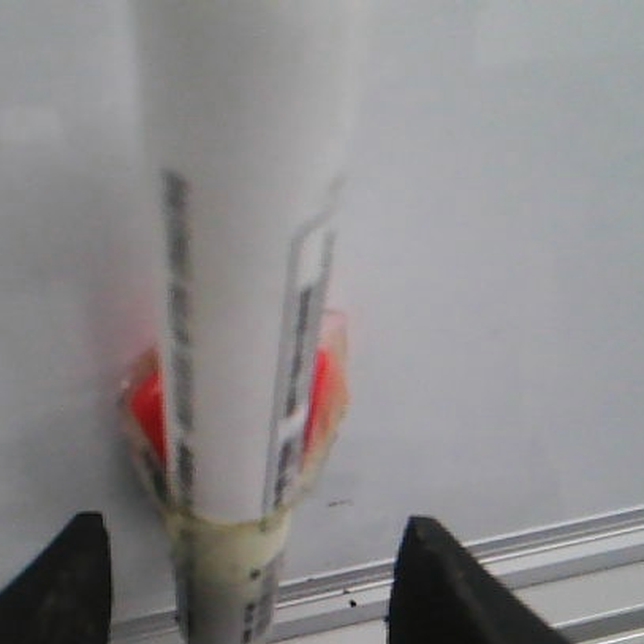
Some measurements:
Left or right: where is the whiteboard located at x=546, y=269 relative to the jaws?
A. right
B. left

A

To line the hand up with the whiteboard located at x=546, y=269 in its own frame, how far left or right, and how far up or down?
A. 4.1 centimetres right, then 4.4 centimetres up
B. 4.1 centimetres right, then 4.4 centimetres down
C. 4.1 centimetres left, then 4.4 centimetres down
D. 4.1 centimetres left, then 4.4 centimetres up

A

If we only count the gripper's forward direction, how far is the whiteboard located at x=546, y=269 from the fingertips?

0.8 centimetres.

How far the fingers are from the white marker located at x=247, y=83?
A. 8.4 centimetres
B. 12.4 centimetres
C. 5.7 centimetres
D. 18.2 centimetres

A

